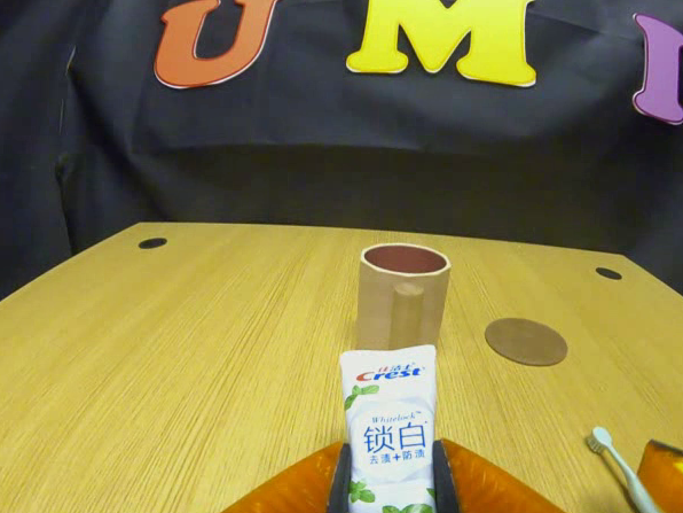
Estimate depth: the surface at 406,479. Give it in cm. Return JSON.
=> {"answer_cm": 10.3}
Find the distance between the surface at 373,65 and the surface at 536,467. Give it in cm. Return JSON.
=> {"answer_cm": 68.8}
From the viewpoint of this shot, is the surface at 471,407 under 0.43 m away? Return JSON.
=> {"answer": true}
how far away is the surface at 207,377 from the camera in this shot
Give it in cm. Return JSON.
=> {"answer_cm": 27.6}
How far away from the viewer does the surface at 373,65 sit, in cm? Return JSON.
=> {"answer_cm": 58.2}
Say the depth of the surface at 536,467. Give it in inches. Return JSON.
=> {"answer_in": 7.1}
